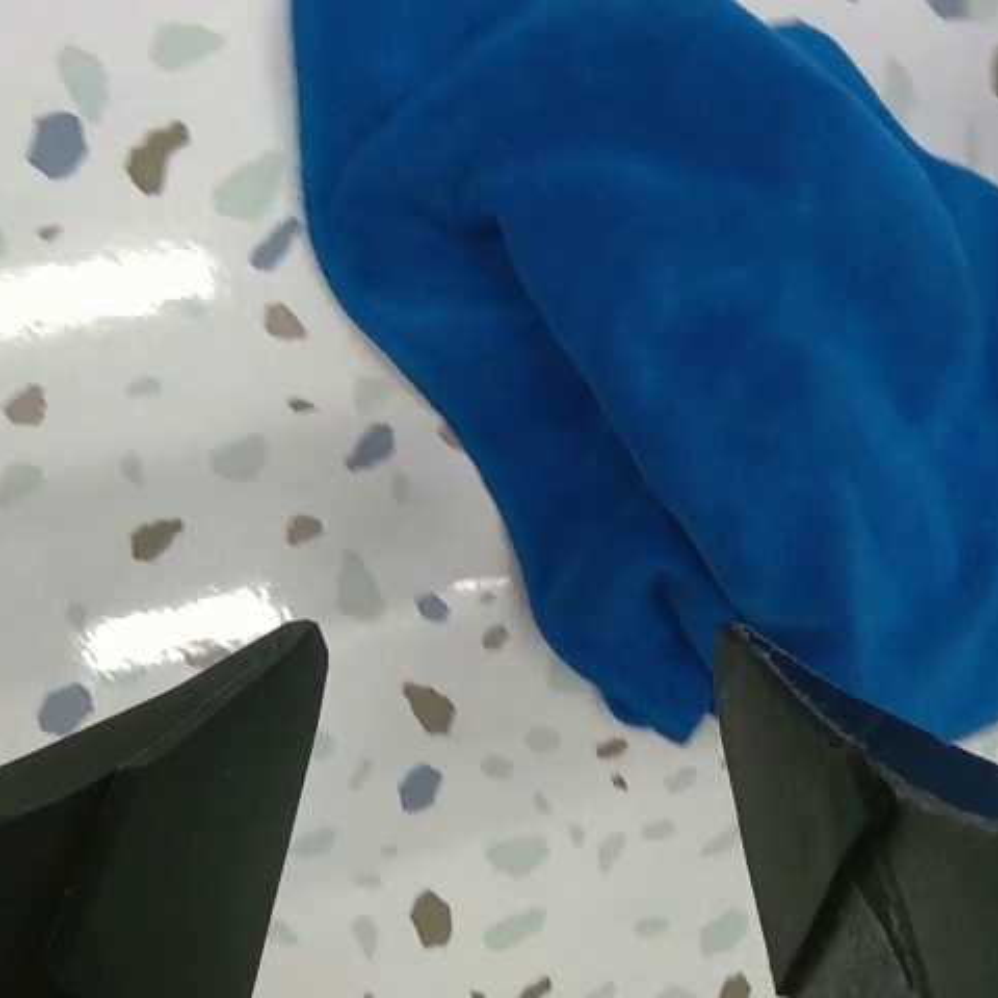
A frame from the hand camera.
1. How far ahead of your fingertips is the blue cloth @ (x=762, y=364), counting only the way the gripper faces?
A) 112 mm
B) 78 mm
B
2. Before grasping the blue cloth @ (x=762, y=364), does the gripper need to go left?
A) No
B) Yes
A
